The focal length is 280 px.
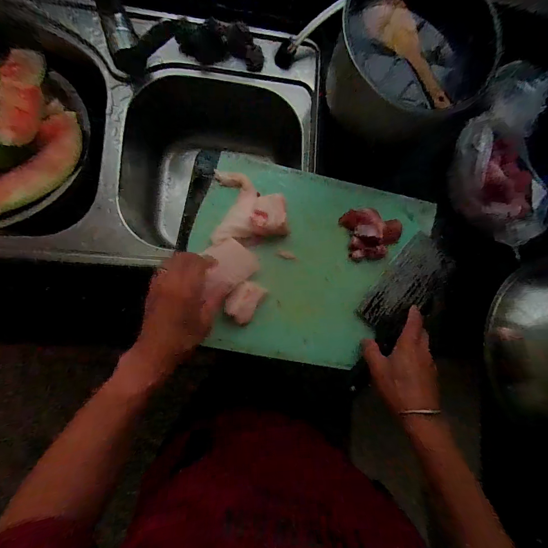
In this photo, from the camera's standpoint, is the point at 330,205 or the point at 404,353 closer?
the point at 404,353

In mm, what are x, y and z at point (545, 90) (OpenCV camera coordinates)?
(381, -256, 391)

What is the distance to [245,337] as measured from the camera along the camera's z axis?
1.398 feet

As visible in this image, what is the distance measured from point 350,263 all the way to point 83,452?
1.308 ft

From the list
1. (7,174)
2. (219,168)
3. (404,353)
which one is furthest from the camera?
(7,174)

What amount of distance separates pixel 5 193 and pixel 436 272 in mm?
731

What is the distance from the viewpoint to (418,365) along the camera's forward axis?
36.1cm

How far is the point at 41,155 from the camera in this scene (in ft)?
1.590

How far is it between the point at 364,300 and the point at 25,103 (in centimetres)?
65.3

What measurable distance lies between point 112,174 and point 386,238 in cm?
45.8

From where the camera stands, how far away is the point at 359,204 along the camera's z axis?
456 millimetres

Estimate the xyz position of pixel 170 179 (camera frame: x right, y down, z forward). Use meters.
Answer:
(-0.230, -0.210, 0.622)

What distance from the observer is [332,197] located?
453 millimetres

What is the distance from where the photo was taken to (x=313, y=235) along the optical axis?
1.467 ft

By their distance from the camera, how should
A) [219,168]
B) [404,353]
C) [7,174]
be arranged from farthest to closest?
[7,174] > [219,168] > [404,353]

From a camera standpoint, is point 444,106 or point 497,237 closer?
point 444,106

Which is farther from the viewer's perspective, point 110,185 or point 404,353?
point 110,185

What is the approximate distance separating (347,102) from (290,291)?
32.9 centimetres

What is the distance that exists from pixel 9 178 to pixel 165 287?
402 mm

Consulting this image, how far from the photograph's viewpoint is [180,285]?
32.3cm

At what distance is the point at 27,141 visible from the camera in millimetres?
478

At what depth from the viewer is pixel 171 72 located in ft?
1.625

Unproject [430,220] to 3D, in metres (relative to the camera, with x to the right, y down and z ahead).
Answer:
(0.266, -0.092, 0.475)
